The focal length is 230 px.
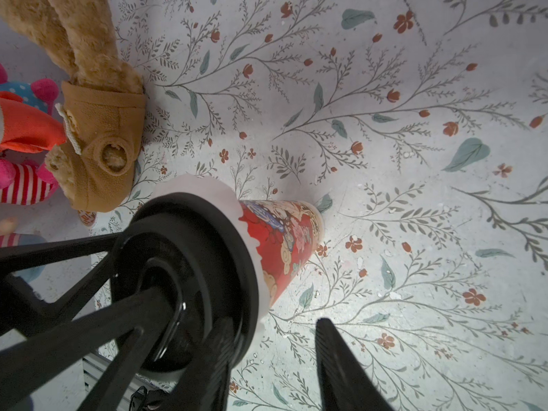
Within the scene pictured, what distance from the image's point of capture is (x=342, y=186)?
9.73 inches

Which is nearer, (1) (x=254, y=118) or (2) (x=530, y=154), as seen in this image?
(2) (x=530, y=154)

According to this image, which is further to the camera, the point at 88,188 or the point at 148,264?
the point at 88,188

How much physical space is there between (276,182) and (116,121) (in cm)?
24.9

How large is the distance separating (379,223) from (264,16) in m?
0.262

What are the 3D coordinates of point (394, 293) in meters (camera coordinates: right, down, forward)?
(0.121, 0.082, 0.232)

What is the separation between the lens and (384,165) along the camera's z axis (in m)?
0.227

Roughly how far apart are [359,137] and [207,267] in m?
0.198

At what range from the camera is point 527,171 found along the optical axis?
0.180 meters

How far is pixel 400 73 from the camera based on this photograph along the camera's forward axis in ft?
0.702

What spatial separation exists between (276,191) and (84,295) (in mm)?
198

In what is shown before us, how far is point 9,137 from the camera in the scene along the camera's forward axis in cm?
35.1

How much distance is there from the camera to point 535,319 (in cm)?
18.5

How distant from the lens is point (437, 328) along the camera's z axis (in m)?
0.217

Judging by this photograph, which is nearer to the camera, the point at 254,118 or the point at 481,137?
the point at 481,137

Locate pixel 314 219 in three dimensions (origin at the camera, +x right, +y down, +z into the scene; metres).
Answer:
(0.042, 0.013, 0.243)

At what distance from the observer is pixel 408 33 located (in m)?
0.208

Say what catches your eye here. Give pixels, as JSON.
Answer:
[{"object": "round black plastic lid", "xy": [196, 228]}]
